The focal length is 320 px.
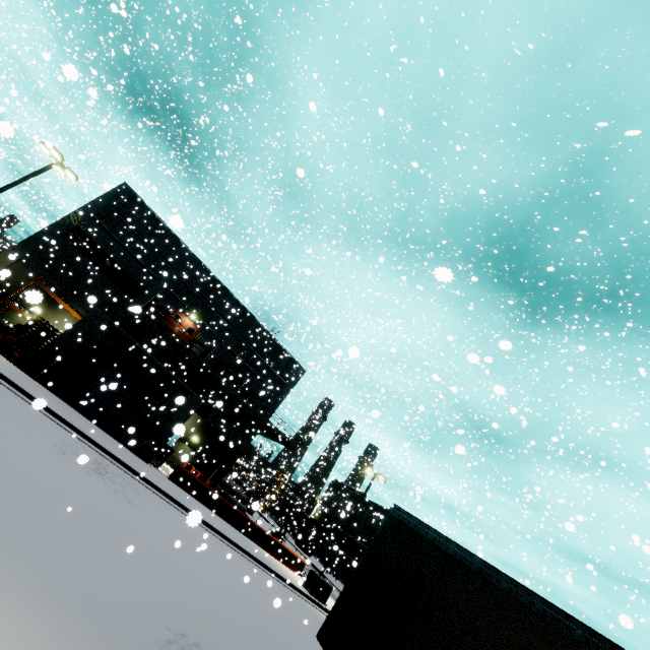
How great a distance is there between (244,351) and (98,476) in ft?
69.2

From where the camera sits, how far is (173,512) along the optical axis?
51.8 feet

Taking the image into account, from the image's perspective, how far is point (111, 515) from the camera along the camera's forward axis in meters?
9.98

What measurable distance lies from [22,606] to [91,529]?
4.08 metres

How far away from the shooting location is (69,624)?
5.05 meters

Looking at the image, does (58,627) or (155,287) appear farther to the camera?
(155,287)

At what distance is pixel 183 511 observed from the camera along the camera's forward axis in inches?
673

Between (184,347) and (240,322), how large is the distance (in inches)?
281

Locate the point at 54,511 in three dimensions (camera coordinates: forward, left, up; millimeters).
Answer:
(7742, 6448, -4440)

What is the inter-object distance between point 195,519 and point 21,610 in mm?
3960

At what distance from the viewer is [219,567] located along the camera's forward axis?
43.9 feet

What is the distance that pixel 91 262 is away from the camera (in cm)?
2700

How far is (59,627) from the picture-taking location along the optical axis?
4.86 m

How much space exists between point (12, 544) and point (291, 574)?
74.4ft

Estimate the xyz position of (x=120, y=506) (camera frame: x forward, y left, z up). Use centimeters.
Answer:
(1127, 710, -629)

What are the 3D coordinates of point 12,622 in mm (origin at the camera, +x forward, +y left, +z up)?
(4367, 4197, -3992)

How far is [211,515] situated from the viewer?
20.0 meters

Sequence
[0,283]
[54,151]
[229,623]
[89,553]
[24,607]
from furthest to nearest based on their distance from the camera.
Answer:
1. [0,283]
2. [54,151]
3. [229,623]
4. [89,553]
5. [24,607]

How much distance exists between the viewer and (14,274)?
24.3 m

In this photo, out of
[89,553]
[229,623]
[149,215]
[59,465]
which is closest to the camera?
[89,553]

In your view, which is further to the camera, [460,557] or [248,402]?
[248,402]

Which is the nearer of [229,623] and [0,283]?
[229,623]

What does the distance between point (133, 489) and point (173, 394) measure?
814 cm
